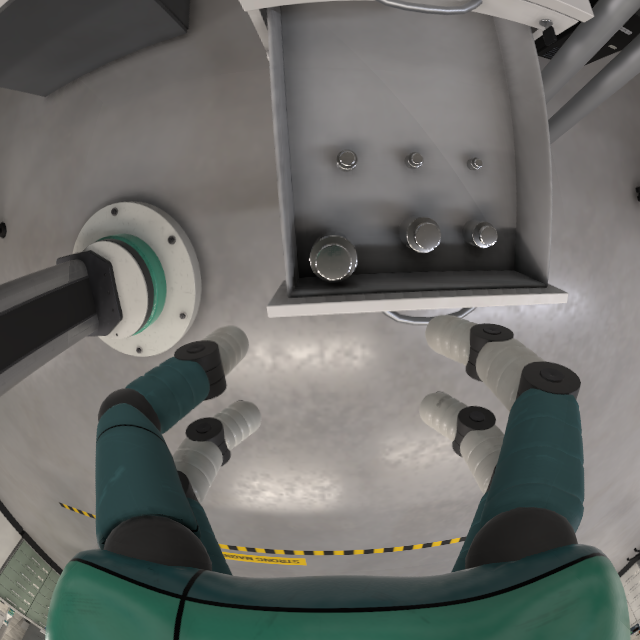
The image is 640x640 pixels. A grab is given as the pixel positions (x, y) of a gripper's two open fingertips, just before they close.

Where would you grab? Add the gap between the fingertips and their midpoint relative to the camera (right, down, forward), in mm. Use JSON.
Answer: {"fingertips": [[474, 252], [481, 214]], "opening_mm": 60, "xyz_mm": [241, -132, 436]}

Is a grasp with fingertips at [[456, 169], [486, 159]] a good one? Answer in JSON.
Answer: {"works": true}

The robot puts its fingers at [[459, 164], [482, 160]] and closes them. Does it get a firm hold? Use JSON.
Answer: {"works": true}

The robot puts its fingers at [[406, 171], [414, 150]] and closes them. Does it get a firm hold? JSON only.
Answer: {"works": true}

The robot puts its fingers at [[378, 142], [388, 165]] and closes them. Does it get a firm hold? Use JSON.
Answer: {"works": false, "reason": "misses"}

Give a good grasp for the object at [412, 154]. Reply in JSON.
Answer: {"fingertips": [[403, 148], [419, 174]]}

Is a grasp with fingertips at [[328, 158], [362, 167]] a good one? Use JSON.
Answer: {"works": true}

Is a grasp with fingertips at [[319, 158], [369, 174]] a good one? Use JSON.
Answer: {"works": true}

